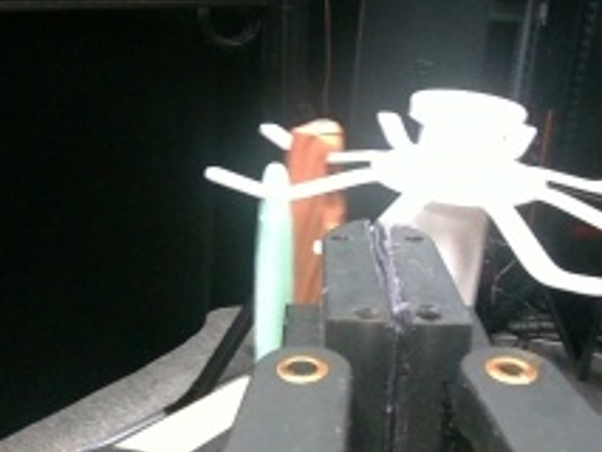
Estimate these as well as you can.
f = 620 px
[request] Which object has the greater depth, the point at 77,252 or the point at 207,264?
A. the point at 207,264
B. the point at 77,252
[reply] A. the point at 207,264
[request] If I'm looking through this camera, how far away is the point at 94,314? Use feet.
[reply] 5 feet
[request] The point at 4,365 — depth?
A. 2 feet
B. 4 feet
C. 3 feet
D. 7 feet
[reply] B. 4 feet
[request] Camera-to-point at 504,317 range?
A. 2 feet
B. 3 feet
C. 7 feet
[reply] C. 7 feet
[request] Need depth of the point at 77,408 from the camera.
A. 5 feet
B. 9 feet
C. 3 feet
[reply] A. 5 feet
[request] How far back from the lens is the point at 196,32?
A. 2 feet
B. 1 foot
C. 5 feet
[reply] C. 5 feet
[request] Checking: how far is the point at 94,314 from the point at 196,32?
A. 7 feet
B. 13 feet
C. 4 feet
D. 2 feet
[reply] D. 2 feet
